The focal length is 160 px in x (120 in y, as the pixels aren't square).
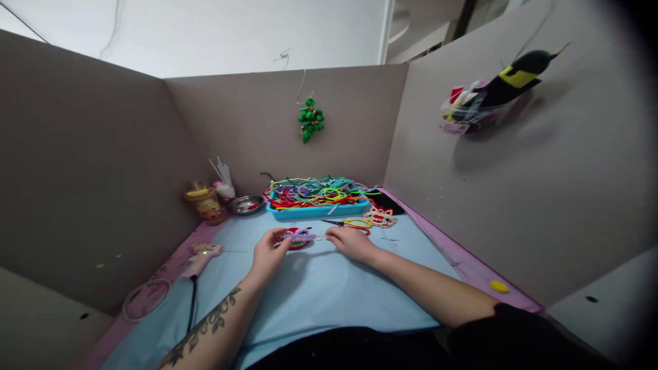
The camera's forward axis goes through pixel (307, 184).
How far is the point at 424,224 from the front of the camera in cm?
52.2

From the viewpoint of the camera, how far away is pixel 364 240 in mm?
361

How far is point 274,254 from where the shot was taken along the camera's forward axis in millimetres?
325

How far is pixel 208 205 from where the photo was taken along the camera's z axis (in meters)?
0.534

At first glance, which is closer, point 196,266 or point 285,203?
point 196,266

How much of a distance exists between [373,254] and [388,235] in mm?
181

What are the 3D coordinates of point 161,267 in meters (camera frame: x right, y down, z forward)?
(-0.370, 0.279, 0.409)

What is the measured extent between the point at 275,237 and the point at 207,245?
22.9 cm

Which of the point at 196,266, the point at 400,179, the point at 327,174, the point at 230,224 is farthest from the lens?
the point at 327,174

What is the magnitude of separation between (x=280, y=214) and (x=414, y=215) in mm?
473

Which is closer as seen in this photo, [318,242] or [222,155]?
[318,242]

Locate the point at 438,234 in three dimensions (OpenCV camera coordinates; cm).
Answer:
(38.3, 19.3, 47.5)

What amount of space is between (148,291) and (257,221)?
0.320m

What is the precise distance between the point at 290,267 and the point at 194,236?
0.356 metres

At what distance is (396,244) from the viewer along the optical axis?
44.5 centimetres

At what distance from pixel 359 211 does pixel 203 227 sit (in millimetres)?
563

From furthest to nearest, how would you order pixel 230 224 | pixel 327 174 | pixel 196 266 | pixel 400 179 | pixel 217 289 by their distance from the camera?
pixel 327 174, pixel 400 179, pixel 230 224, pixel 196 266, pixel 217 289

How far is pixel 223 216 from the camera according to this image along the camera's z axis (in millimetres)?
602

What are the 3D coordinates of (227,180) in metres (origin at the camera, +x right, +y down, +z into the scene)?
(-0.341, -0.025, 0.681)

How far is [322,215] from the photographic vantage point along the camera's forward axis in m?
0.594

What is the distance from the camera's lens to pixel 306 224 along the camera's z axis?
552 millimetres

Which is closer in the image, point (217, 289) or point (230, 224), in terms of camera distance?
point (217, 289)

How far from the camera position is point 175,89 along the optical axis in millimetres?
504
